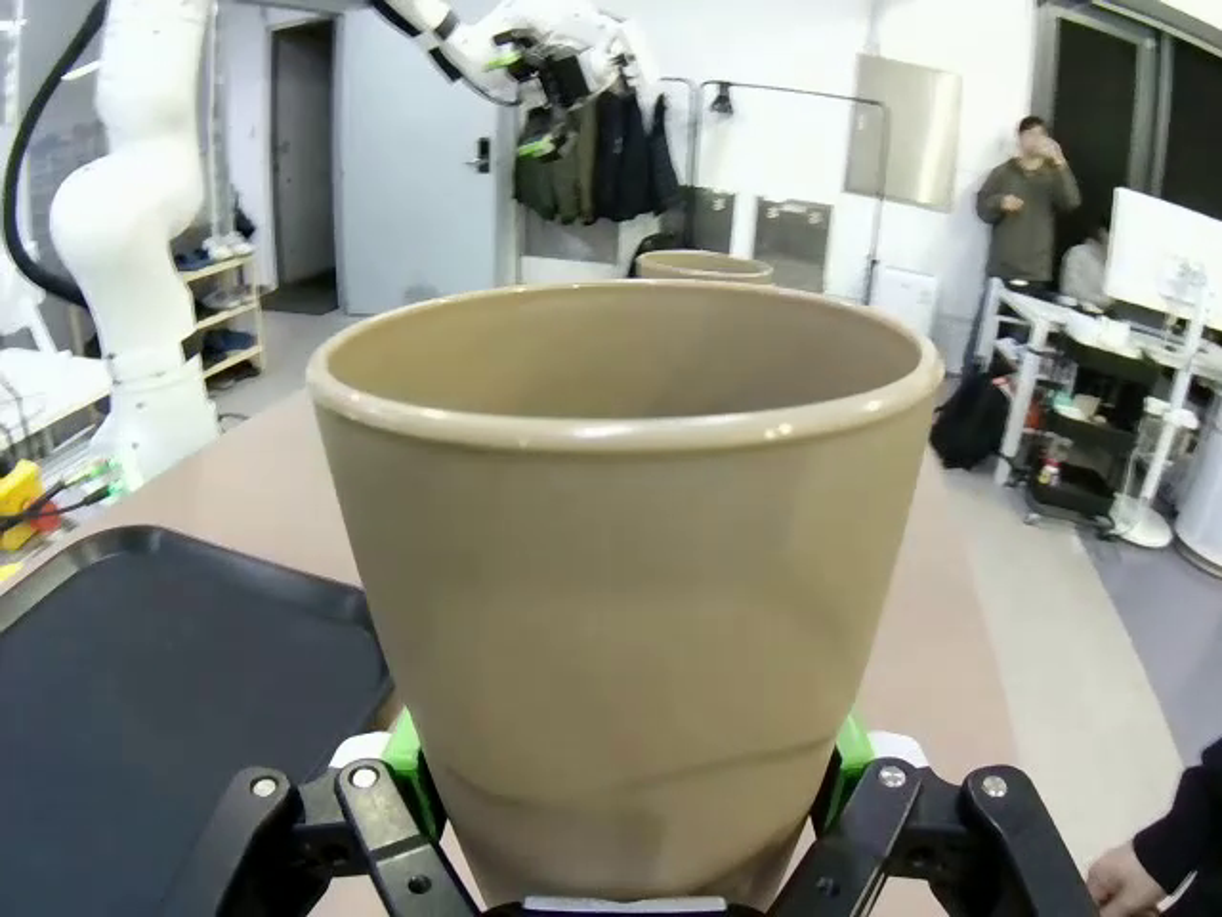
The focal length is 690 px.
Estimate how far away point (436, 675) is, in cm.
7.4
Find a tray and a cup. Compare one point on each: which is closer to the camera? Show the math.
Tray: at (172, 660), depth ≈ 29.2 cm
Cup: at (625, 495), depth ≈ 5.6 cm
Comparison: 5.6 < 29.2
Closer to the camera: cup
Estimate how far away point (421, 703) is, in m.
0.081
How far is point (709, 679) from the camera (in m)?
0.068
